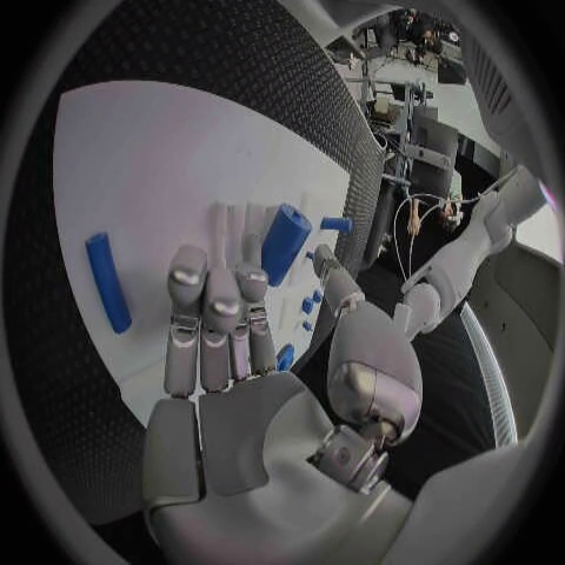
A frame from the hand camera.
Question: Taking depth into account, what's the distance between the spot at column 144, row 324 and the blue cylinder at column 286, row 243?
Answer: Just about 0.133 metres.

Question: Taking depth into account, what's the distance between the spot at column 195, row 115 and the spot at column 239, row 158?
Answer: Just about 0.045 metres.

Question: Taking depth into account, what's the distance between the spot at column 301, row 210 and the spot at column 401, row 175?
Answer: Just about 1.240 metres.

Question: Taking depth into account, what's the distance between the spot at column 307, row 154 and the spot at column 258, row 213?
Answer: Just about 0.093 metres.

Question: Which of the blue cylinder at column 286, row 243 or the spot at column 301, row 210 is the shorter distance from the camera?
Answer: The blue cylinder at column 286, row 243, I think.

